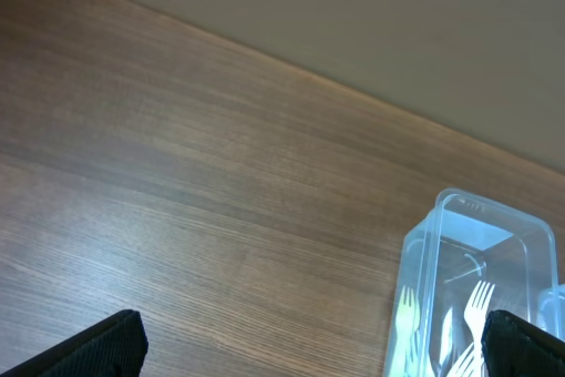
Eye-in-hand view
Query: How far must you still advance to be level with the white plastic fork @ [478, 304]?
A. 0.256m
B. 0.444m
C. 0.085m
D. 0.148m
Result: A.
Query: How far is the white plastic fork @ [478, 304] displaced sideways from the gripper fingers?
A. 0.190m to the right
B. 0.190m to the left
Result: A.
